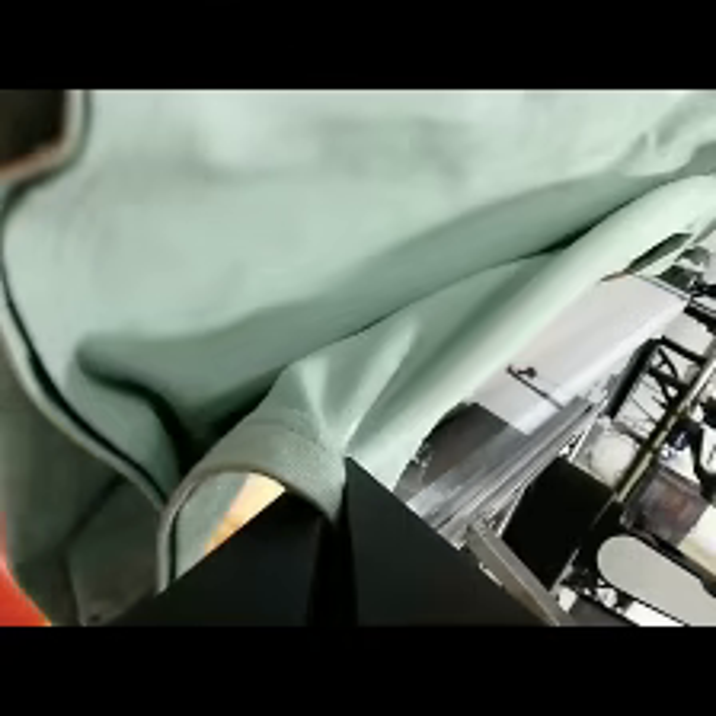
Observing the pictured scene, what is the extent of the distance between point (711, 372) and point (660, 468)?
0.41m

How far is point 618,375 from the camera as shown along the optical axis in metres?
1.07

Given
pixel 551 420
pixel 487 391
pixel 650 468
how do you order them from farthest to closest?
pixel 650 468, pixel 551 420, pixel 487 391

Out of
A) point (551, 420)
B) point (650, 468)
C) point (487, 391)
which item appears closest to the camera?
point (487, 391)

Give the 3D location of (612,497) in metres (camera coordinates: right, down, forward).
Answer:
(0.282, 0.128, 0.777)

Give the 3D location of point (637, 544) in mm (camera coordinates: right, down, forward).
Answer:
(295, 170, 743)

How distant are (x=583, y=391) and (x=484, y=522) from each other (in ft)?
0.87

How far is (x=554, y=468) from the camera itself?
79.7 centimetres

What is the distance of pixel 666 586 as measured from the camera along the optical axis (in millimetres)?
735

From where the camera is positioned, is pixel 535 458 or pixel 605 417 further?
pixel 605 417

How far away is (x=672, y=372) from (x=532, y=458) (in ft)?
7.74

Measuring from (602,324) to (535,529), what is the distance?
0.23 metres

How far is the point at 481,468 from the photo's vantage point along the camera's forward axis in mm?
662

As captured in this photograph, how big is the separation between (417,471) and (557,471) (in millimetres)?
326

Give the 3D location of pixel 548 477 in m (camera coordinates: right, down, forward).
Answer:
(0.220, 0.111, 0.788)

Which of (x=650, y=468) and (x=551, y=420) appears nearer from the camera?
(x=551, y=420)

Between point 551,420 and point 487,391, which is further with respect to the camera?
point 551,420

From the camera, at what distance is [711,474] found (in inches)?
102.16

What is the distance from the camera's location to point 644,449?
9.355 feet

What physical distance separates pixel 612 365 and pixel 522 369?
27.3 centimetres

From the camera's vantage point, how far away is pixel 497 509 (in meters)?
0.71

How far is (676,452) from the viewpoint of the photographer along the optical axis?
2.77 m

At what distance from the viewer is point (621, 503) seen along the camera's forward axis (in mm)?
782
